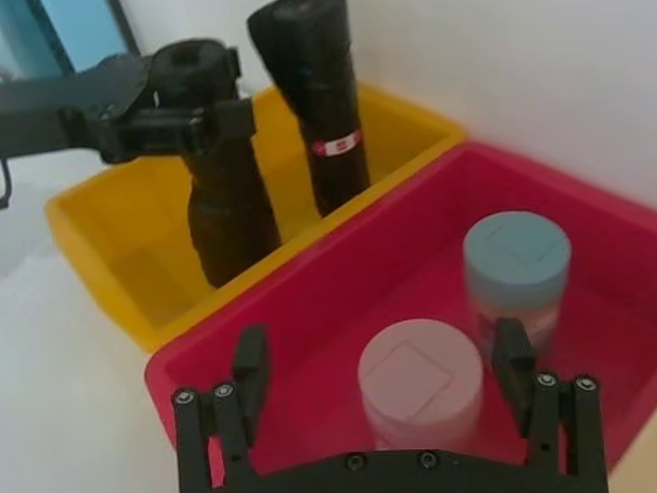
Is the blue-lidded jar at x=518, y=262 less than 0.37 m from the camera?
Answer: Yes.
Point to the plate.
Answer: I'd need a view that shows the plate, and this one doesn't.
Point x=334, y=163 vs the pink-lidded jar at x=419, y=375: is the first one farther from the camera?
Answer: Yes.
